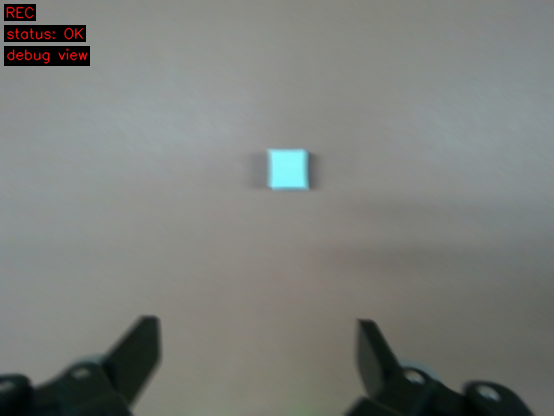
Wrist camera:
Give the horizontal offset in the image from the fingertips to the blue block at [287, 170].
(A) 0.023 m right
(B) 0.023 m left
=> (A) 0.023 m right
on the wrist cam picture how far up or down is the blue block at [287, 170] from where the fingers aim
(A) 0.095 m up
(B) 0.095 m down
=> (A) 0.095 m up
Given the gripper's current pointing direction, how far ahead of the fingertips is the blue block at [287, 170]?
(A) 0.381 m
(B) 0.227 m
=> (A) 0.381 m
